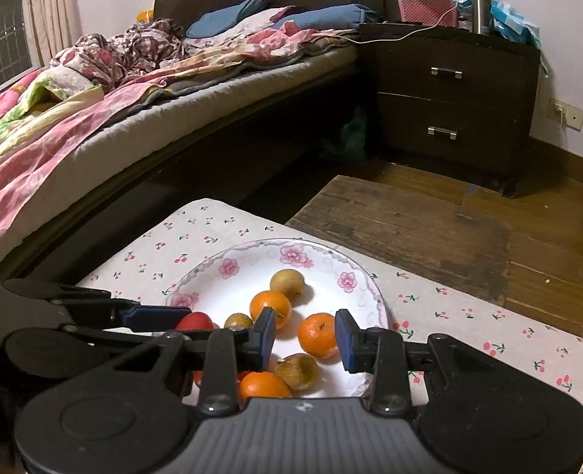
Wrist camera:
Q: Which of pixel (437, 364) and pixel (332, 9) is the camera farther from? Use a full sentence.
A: Seen from the camera, of pixel (437, 364) and pixel (332, 9) the further one is pixel (332, 9).
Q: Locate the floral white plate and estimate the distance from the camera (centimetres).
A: (238, 265), 28 cm
